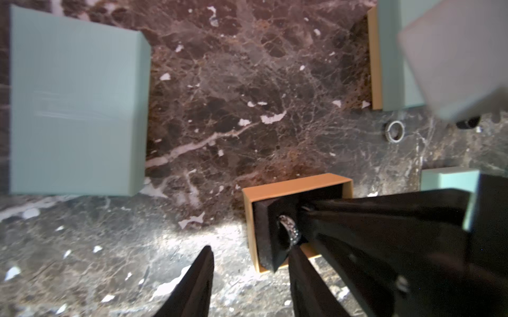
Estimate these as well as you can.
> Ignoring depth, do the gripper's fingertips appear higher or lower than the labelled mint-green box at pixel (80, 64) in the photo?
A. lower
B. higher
A
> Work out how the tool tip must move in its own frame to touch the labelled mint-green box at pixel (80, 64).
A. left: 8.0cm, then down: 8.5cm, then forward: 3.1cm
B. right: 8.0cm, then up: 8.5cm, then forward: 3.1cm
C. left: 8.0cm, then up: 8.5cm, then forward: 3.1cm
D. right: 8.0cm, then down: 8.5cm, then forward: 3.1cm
C
